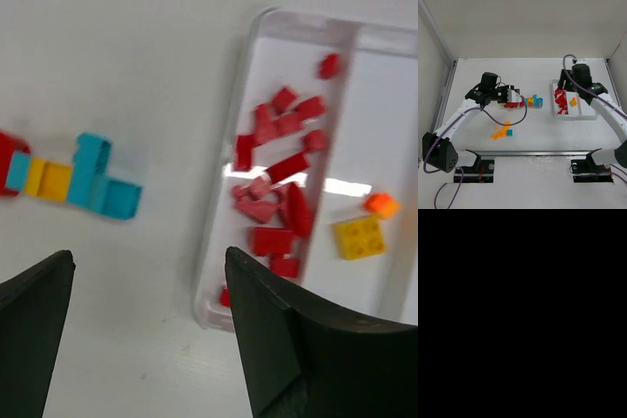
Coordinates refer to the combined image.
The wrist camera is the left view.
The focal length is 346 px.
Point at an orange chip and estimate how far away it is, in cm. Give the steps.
Location: (382, 205)
Opposite edges: (376, 215), (387, 193)
Size in the image = √((387 - 376)² + (215 - 193)²) = 25 px
Physical size ≈ 2.0 cm
Depth = focal length · physical size / size in the image = 346 · 2.0 / 25 = 27.7 cm
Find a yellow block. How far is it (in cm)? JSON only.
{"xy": [358, 238], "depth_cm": 28.3}
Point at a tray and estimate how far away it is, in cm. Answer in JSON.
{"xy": [395, 114], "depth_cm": 29.7}
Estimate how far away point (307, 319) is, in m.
0.072
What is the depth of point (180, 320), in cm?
33.2
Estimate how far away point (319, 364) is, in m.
0.061
